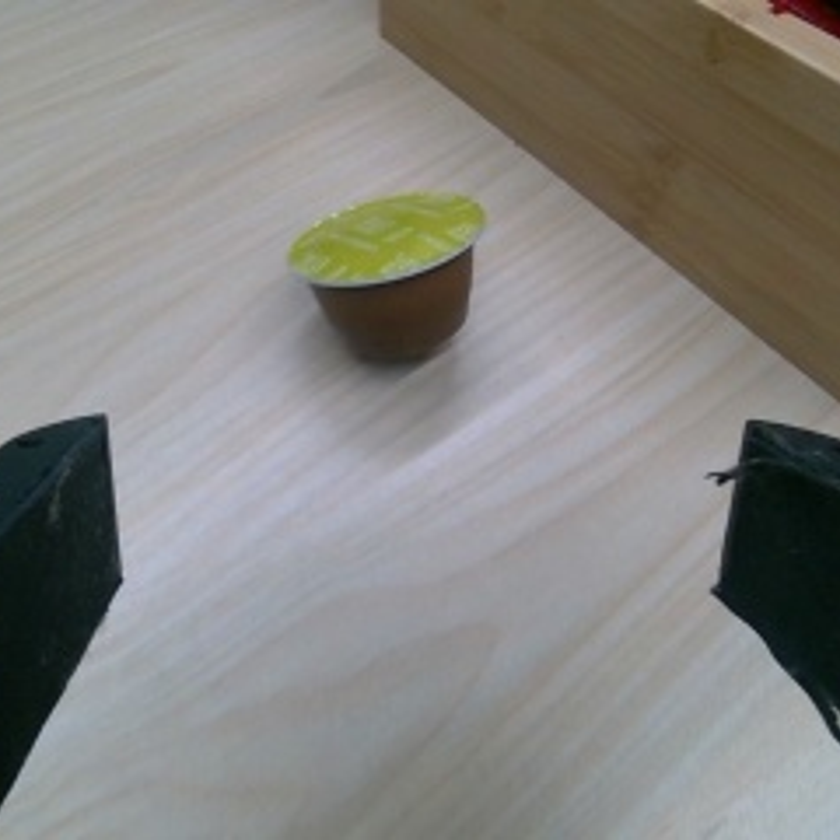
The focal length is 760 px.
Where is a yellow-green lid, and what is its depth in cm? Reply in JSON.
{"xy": [393, 236], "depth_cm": 20.1}
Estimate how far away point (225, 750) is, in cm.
16.7
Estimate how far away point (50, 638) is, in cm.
8.0
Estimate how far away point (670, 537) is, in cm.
18.9
